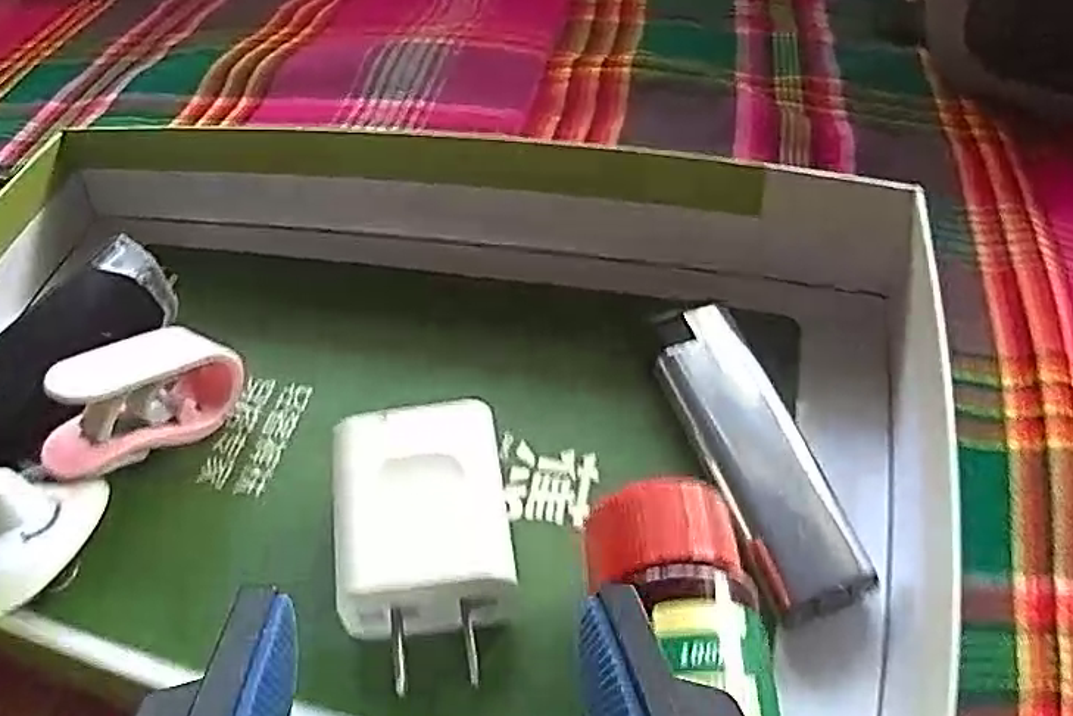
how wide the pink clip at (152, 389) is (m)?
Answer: 0.025 metres
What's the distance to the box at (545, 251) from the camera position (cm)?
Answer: 23.2 centimetres
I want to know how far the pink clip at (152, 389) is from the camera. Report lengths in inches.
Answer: 7.7 inches
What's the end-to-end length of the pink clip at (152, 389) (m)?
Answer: 0.045 metres
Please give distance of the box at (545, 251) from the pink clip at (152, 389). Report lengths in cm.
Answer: 10.5 centimetres
